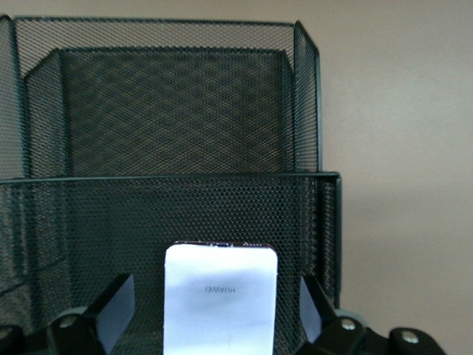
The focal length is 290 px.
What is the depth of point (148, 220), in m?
0.318
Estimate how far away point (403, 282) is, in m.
0.348
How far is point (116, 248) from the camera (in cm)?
31.6
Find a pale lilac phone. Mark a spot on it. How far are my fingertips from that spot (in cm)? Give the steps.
Where the fingertips would meet: at (219, 282), depth: about 16.4 cm
Pale lilac phone: at (220, 299), depth: about 18.5 cm
Forward = object depth - fingertip depth = 18.5 - 16.4 = 2.1 cm
Right of the fingertips: about -0.1 cm
Down from the fingertips: about 1.9 cm
Distance = sqrt(forward^2 + right^2 + down^2) = sqrt(2.1^2 + (-0.1)^2 + 1.9^2) = 2.8 cm
